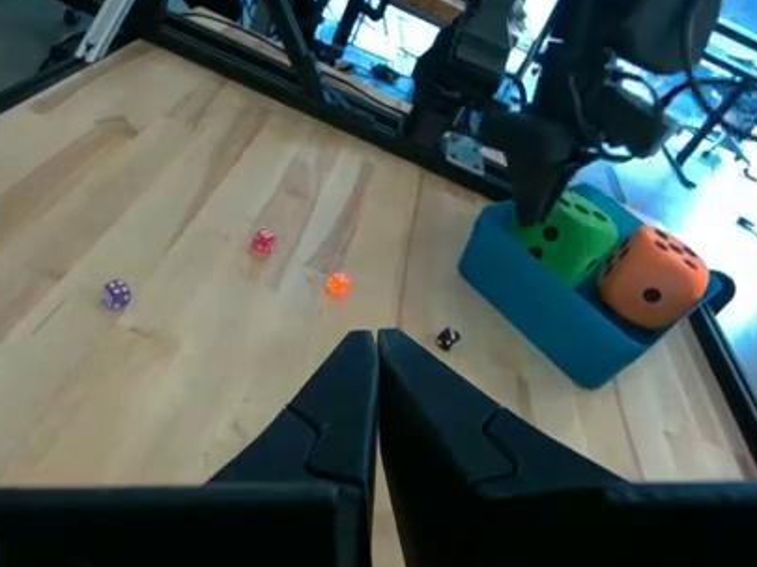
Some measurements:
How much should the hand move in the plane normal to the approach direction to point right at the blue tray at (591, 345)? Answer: right: 8.1 in, then down: 7.4 in
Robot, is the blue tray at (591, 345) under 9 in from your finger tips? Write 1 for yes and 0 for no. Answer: 0
